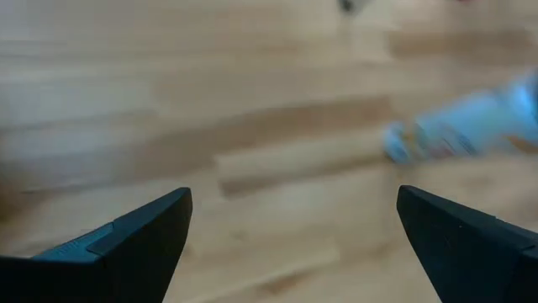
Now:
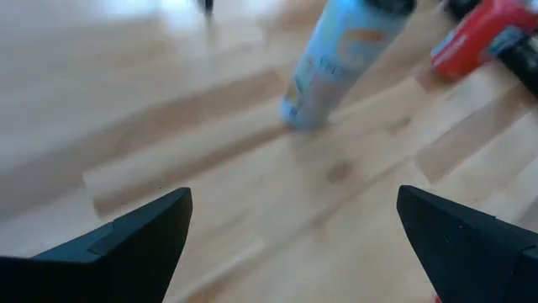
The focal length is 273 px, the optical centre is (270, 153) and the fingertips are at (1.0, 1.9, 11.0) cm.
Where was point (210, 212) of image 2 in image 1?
[303, 217]
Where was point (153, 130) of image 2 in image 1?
[274, 131]
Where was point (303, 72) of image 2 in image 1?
[432, 130]
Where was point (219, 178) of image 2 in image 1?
[317, 190]
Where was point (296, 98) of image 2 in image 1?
[411, 145]
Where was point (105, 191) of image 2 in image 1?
[229, 176]
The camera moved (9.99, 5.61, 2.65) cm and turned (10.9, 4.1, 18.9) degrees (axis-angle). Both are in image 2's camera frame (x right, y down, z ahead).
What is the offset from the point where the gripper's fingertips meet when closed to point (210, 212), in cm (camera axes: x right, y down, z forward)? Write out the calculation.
Same point in image 1: (303, 217)
Lens distortion: small
Without the rotation = (303, 217) rotated by (-10.9, -4.1, -18.9) degrees = (314, 261)
Disparity in x = 314 − 210 = 104 px
Pixels from centre = 314 − 270 = 44 px
Depth = (focal length × move right − pixels from centre × move ahead) / disparity = (273 × 9.99 − 44 × 2.65) / 104 = (2727.27 − 116.6) / 104 = 2610.67 / 104 = 25.1 cm
Right of the camera = (x − centre x) × depth / focal length = (210 − 270) × 25.1 / 273 = -5.5 cm
Down from the camera = (y − centre y) × depth / focal length = (212 − 153) × 25.1 / 273 = 5.4 cm
Offset = (right, down, depth) − fingertips = (-5.5, 5.4, 25.1) − (1.0, 1.9, 11.0) = (-6.5, 3.5, 14.1) cm
Would closing now pinch that exact spot? no
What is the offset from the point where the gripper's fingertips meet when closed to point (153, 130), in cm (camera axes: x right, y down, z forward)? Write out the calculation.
Same point in image 1: (274, 131)
Lens distortion: small
Without the rotation = (274, 131) rotated by (-10.9, -4.1, -18.9) degrees = (256, 185)
Disparity in x = 256 − 153 = 103 px
Pixels from centre = 256 − 270 = -14 px
Depth = (focal length × move right − pixels from centre × move ahead) / disparity = (273 × 9.99 − (-14) × 2.65) / 103 = (2727.27 − (-37.1)) / 103 = 2764.37 / 103 = 26.8 cm
Right of the camera = (x − centre x) × depth / focal length = (153 − 270) × 26.8 / 273 = -11.5 cm
Down from the camera = (y − centre y) × depth / focal length = (130 − 153) × 26.8 / 273 = -2.3 cm
Offset = (right, down, depth) − fingertips = (-11.5, -2.3, 26.8) − (1.0, 1.9, 11.0) = (-12.5, -4.2, 15.8) cm
Would closing now pinch that exact spot? no
